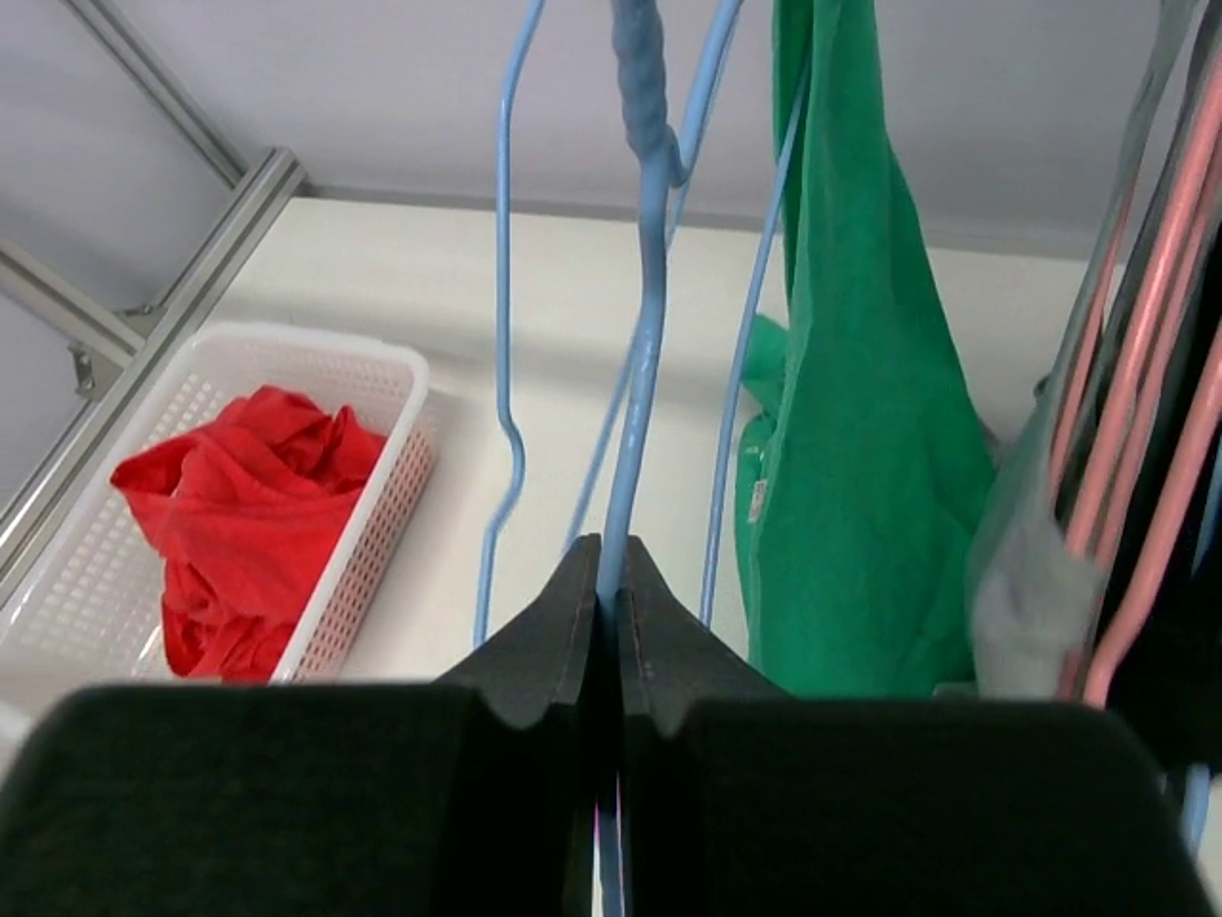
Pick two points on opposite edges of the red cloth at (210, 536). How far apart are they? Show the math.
Real size ~ 21.9 cm
Edge pixels: (164, 631), (282, 391)
Size in the image = sqrt((282 - 164)**2 + (631 - 391)**2) = 267 px
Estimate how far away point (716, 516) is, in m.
0.562
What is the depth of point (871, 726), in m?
0.033
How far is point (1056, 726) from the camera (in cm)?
3.3
